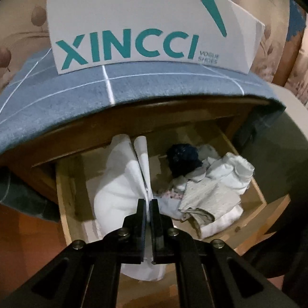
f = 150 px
please estimate depth for the wooden drawer at pixel [253, 187]
1. 44.2 cm
2. 78.5 cm
3. 24.9 cm
4. 14.0 cm
3
Can you tell how far the spot at [85, 75] is from the camera?
1. 21.5 cm
2. 11.2 cm
2
which of the spot at [101, 104] and the spot at [218, 121] does the camera see from farther away
1. the spot at [218, 121]
2. the spot at [101, 104]
1
whats closer to the camera the spot at [204, 141] or the spot at [48, 75]
1. the spot at [204, 141]
2. the spot at [48, 75]
2
